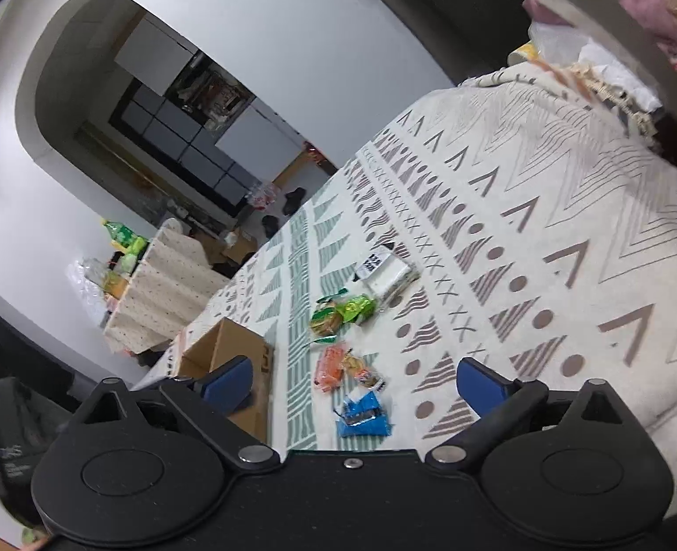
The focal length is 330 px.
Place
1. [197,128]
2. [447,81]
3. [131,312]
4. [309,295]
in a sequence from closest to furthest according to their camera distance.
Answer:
[309,295]
[131,312]
[447,81]
[197,128]

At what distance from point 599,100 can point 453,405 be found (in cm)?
38.2

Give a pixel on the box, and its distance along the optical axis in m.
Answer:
(231, 347), 0.431 m

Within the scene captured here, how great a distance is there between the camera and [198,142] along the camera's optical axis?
301.5 cm

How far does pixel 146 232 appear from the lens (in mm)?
1813

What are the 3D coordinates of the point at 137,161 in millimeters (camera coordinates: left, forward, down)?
(2222, 2974, -1243)

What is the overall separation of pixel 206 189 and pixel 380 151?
3240 mm

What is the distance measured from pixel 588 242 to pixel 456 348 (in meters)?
0.143

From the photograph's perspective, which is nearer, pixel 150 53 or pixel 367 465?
pixel 367 465

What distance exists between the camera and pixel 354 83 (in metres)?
1.375

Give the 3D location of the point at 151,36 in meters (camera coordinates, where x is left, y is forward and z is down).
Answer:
(1.642, 1.925, -2.050)

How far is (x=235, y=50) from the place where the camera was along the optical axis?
3.954 feet

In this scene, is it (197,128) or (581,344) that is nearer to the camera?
(581,344)

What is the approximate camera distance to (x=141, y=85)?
8.189 feet

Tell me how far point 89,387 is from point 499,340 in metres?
2.572

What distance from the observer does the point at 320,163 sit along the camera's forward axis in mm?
2035

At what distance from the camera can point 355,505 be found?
1.72 inches

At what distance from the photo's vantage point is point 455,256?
1.067 feet
